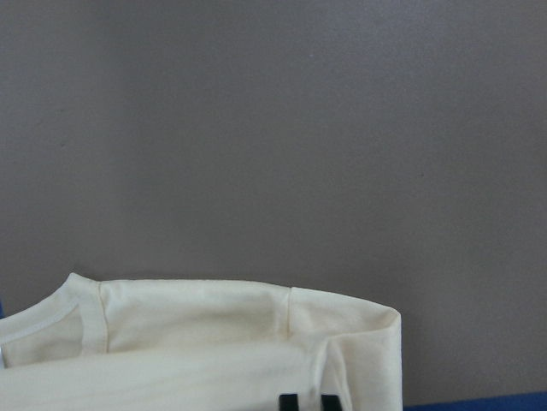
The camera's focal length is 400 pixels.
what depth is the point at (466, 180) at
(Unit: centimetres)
20.2
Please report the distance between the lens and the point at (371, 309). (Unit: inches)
8.0
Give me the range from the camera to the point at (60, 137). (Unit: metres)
0.249
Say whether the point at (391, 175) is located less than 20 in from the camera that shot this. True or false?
True.
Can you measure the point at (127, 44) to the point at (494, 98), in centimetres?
20.8
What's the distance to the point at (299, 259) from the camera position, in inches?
8.6
